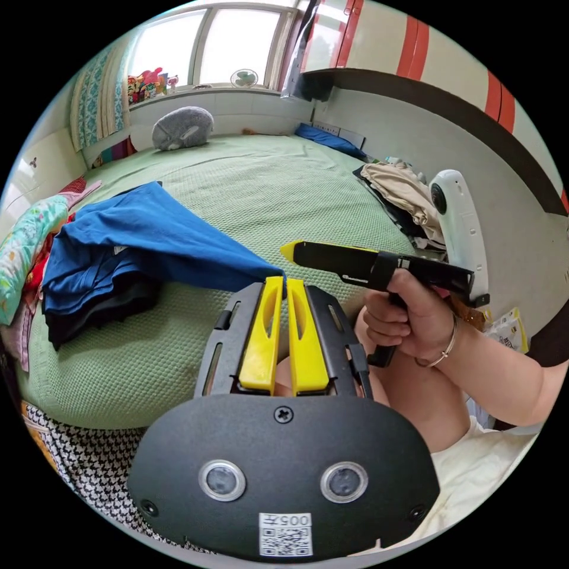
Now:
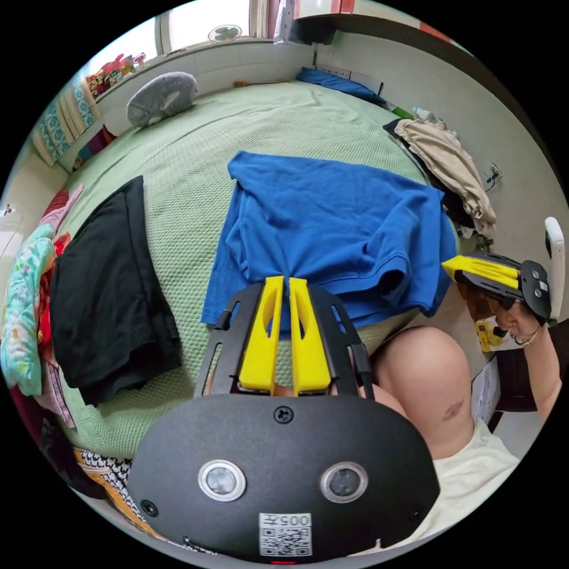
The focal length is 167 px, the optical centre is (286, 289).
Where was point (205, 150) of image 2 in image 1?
[212, 176]
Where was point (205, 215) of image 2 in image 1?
[205, 214]
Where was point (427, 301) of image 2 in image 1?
moved
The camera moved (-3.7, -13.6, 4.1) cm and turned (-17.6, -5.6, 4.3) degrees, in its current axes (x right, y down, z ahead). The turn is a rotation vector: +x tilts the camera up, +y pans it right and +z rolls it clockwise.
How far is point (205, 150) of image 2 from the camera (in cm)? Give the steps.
In image 1: (212, 176)
Lens distortion: too large to triangulate
Depth by eye ≈ 31.1 cm
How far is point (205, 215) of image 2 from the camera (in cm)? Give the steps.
In image 1: (205, 214)
Lens distortion: too large to triangulate
Depth by eye ≈ 25.9 cm
